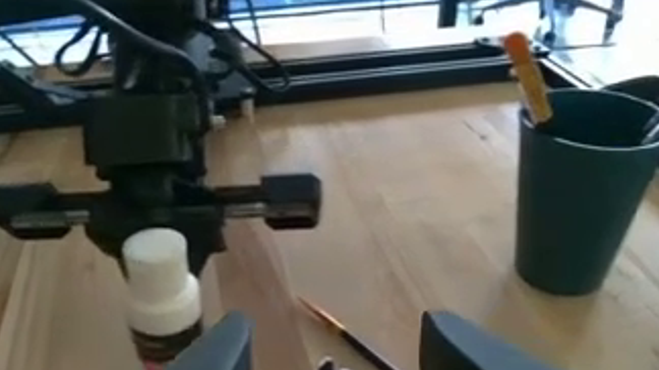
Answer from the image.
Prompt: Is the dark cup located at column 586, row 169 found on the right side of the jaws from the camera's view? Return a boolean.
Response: true

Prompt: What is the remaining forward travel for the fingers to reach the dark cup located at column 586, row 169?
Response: ~0.237 meters

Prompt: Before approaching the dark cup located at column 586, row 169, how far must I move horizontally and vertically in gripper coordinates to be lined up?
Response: right by 0.146 meters, down by 0.040 meters

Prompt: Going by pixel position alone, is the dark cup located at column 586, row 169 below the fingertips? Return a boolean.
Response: false

